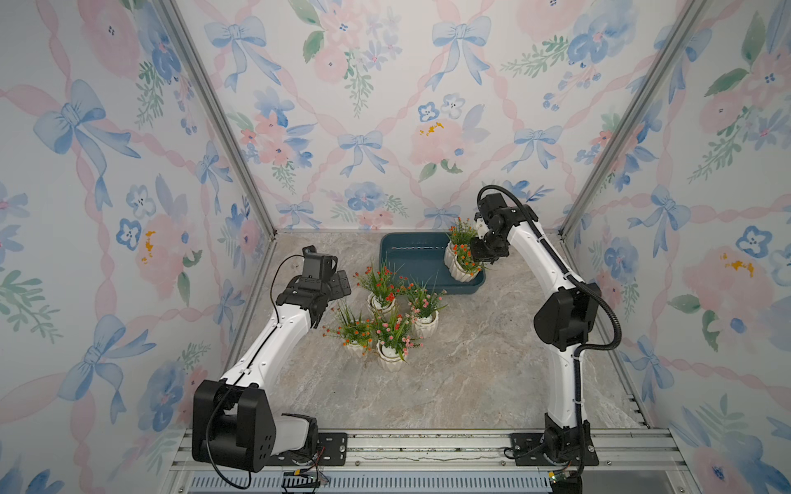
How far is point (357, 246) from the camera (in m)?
1.185
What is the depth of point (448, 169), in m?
1.059
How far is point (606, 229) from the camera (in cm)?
103.7
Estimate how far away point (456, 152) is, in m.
1.018
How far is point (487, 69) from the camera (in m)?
0.831
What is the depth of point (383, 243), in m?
1.105
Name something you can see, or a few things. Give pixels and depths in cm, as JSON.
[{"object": "teal plastic storage box", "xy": [417, 257], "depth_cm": 115.3}]
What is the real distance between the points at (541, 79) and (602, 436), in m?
0.963
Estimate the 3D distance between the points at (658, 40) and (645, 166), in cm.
30.5
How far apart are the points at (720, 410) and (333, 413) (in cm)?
87.9
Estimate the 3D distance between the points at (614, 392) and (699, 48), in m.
0.872
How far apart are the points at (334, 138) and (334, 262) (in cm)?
48.3
